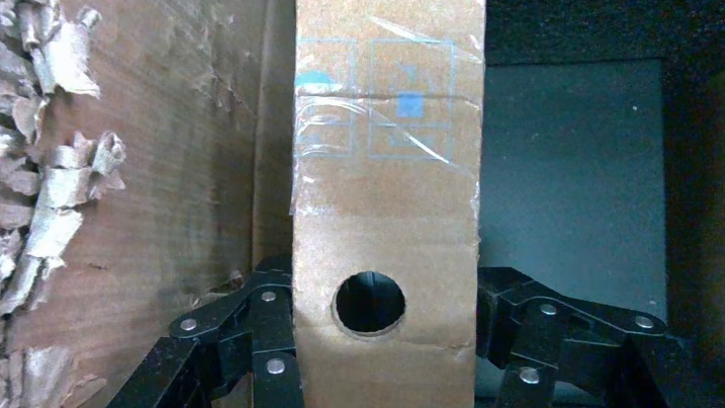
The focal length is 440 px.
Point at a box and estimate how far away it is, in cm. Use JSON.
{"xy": [390, 39], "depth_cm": 11.6}
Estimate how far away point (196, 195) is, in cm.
17.7
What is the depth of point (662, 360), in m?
0.097
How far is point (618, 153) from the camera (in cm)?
28.4
